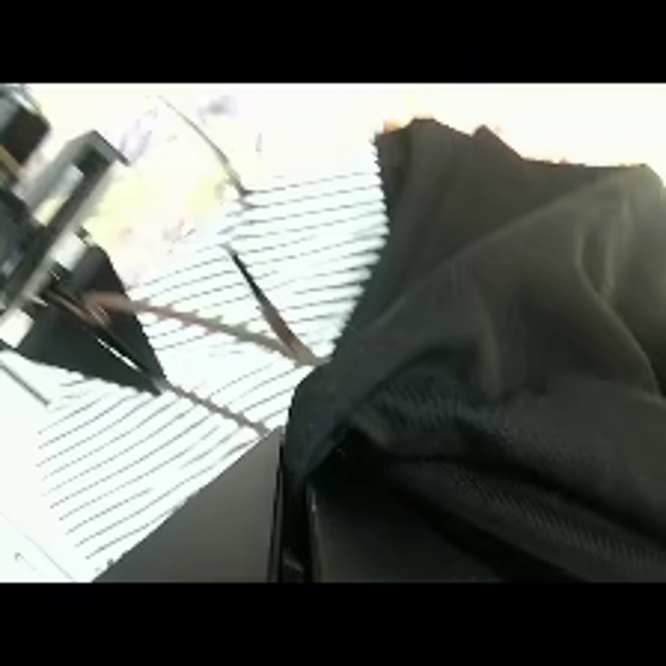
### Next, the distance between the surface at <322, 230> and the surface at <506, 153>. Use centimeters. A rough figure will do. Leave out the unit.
11

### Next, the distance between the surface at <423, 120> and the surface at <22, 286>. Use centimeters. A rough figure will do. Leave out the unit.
25

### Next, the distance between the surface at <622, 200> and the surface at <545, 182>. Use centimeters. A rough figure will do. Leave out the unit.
4

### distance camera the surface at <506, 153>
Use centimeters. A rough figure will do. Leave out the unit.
38

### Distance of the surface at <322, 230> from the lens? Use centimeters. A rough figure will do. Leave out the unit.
41

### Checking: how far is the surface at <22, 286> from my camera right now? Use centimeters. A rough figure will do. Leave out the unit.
29

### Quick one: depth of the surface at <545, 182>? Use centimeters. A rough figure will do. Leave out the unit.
37

